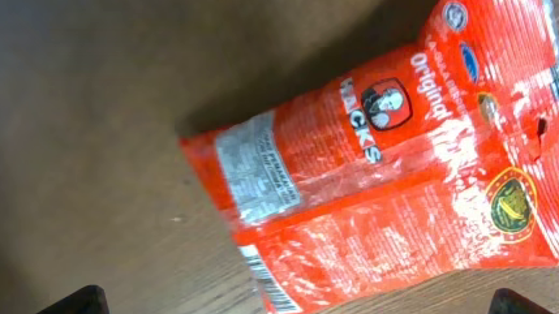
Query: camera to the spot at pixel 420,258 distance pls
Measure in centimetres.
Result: 17.6 cm
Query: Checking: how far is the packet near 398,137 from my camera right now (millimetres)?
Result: 160 mm
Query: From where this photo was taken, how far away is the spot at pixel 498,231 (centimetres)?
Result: 16.5 cm
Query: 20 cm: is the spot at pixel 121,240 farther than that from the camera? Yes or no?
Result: Yes
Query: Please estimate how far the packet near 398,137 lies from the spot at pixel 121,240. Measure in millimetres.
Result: 187 mm
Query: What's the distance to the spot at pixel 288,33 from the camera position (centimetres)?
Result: 18.6 cm
